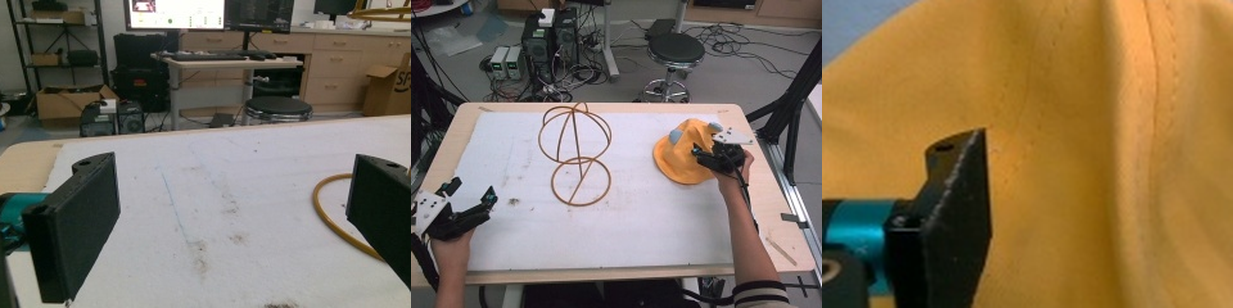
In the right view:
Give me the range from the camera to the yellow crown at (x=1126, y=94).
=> about 0.105m
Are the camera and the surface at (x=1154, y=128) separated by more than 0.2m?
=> nope
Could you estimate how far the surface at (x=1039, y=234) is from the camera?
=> about 0.112m
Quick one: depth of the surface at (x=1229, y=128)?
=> about 0.118m
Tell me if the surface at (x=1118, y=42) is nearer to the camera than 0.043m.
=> nope
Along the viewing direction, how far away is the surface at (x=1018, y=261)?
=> about 0.111m
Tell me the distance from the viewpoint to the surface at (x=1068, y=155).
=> about 0.114m
